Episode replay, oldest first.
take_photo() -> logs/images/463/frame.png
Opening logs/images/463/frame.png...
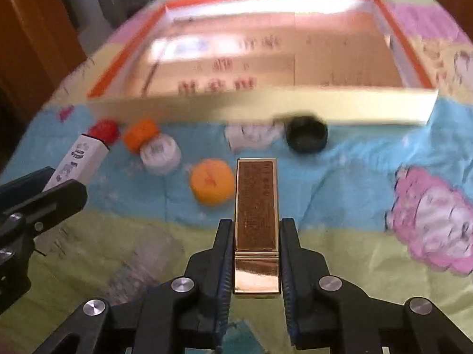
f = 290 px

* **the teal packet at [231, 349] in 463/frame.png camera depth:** 0.116 metres
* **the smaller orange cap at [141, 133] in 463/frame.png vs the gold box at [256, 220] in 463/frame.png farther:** The smaller orange cap
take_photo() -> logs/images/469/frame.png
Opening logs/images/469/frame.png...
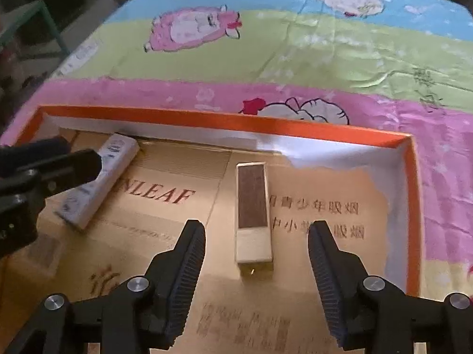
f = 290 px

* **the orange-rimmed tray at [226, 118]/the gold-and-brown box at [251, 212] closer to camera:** The gold-and-brown box
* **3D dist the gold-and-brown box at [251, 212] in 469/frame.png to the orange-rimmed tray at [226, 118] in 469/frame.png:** 0.060 metres
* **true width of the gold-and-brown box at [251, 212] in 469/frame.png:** 0.017 metres
